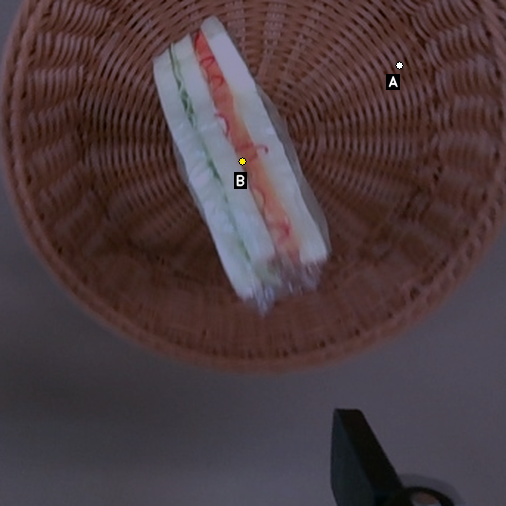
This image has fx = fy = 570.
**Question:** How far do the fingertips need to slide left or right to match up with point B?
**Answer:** That's 0.028 meters right.

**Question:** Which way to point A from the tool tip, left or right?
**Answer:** Right!

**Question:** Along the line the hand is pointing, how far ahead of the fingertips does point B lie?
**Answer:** About 0.128 meters.

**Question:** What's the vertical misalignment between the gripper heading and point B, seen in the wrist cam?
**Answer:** 0.067 meters up in the wrist view.

